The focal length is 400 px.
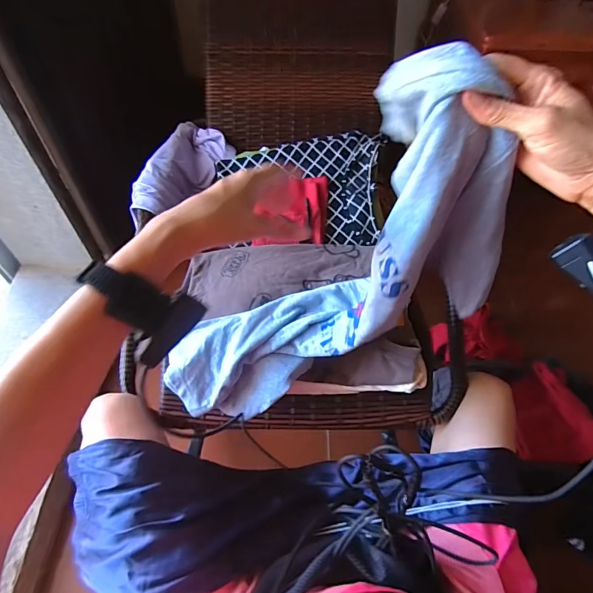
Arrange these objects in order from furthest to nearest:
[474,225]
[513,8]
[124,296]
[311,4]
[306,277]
[513,8]
[311,4]
[306,277]
[474,225]
[124,296]

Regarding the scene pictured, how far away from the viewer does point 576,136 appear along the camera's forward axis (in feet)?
0.927

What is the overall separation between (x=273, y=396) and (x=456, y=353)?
327 millimetres

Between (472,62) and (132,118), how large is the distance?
1075 mm

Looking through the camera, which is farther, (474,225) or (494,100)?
(474,225)

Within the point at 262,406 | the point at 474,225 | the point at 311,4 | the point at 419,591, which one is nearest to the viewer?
the point at 474,225

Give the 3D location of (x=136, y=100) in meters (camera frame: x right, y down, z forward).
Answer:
(-0.453, -0.555, 1.121)

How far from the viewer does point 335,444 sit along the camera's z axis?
0.917m

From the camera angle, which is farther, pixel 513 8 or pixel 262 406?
pixel 513 8

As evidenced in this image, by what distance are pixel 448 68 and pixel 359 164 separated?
49.8cm

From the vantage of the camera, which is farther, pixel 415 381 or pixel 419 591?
pixel 415 381

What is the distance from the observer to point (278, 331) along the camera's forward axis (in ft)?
1.813

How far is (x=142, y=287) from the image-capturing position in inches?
12.05

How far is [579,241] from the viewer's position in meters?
0.313

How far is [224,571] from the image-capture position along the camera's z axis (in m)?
0.484

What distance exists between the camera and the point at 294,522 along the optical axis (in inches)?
21.66

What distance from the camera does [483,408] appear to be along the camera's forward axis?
0.611 metres

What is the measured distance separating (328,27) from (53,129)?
0.662 meters

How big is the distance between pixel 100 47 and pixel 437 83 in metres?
0.986

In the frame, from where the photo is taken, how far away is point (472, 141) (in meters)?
0.320

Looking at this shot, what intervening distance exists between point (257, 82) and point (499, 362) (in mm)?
885

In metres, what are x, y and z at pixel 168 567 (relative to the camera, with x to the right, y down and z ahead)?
(-0.148, 0.313, 0.458)

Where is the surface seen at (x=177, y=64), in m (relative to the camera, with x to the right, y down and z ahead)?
(-0.377, -0.737, 1.259)
